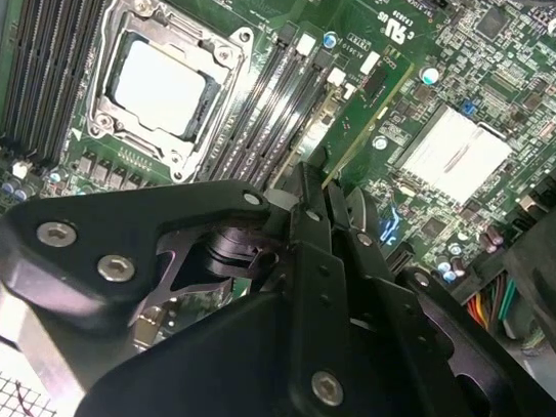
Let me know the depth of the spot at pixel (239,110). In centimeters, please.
23.0cm
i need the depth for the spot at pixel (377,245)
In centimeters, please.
12.9cm
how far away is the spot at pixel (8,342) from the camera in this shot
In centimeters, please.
7.6cm
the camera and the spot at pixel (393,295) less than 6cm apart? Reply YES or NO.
NO
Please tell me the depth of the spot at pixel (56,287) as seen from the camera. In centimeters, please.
6.5cm
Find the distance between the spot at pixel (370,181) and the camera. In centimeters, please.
24.5cm
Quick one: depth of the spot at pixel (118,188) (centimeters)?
26.1cm
